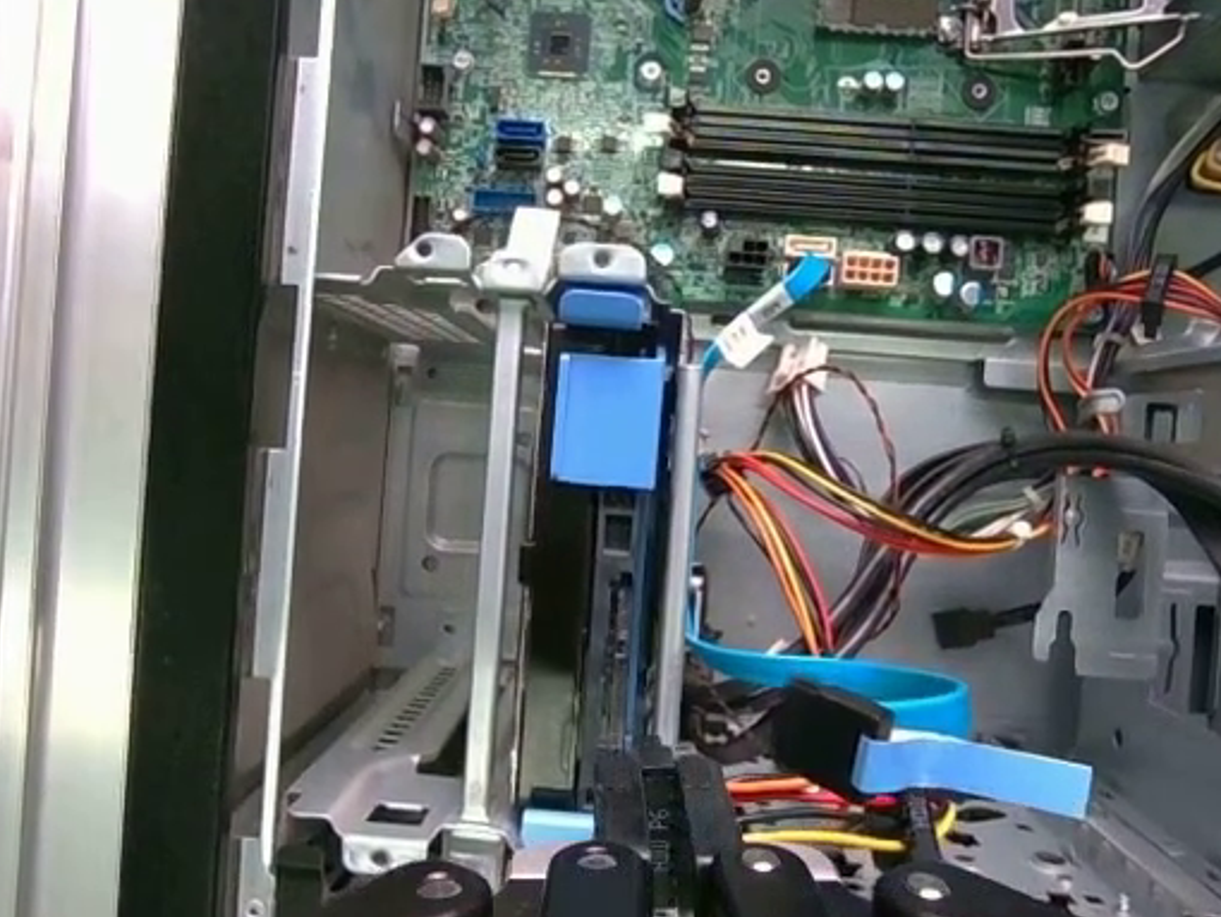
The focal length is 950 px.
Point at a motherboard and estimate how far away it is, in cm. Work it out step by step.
Position in the image: (695, 49)
Opposite edges: (422, 67), (1123, 89)
Size in the image = sqrt((1123 - 422)**2 + (89 - 67)**2) = 701 px
Actual size ~ 24.2 cm
Distance = focal length * actual size / size in the image = 950 * 24.2 / 701 = 32.8 cm
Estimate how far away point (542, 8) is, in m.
0.332
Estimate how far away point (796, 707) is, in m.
0.143
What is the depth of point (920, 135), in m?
0.321
